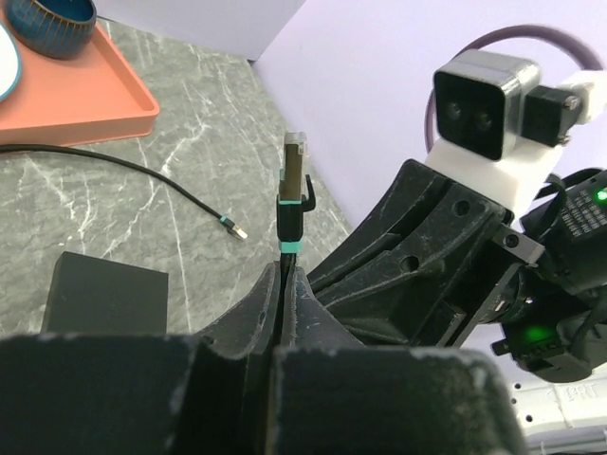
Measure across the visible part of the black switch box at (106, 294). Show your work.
Real span ≈ 10.1 cm
Edge pixels: (49, 292), (167, 298)
Apparent span = sqrt((167 - 49)^2 + (298 - 292)^2) = 118 px
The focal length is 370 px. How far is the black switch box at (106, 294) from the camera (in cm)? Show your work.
Depth = focal length * real span / apparent span = 370 * 10.1 / 118 = 31.7 cm
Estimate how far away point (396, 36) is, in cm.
69.3
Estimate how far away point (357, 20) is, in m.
0.723
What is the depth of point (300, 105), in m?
0.827
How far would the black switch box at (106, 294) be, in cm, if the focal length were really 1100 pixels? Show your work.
Depth = focal length * real span / apparent span = 1100 * 10.1 / 118 = 94.2 cm
